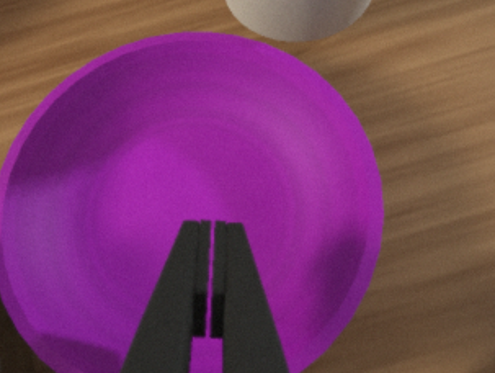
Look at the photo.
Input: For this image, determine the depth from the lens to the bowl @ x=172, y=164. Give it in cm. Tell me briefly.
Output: Close to 12.8 centimeters.
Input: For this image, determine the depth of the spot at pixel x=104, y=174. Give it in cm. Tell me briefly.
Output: Close to 12.7 centimeters.
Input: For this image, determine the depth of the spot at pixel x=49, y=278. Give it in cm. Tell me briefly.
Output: Close to 11.1 centimeters.
